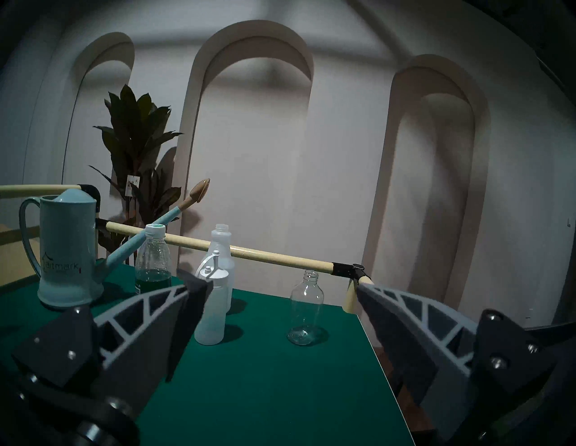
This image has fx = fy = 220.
Please tell me the depth of point (449,248) as seen from the camera. (in m)

1.54 m

distance point (449,248) and point (407,267)
(in m)

0.37 m

how far away is point (236,54) from the camera in this shot
(in m)

1.47 m

